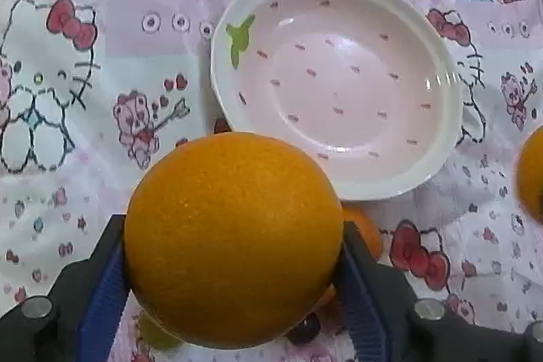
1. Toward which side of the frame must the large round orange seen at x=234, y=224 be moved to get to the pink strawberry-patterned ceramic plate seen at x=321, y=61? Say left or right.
right
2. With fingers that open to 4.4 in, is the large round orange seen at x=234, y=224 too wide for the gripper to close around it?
Nope.
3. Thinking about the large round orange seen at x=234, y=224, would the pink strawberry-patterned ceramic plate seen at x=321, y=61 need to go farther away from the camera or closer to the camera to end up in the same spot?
closer
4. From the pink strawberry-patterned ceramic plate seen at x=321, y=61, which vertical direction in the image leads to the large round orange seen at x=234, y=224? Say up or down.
down
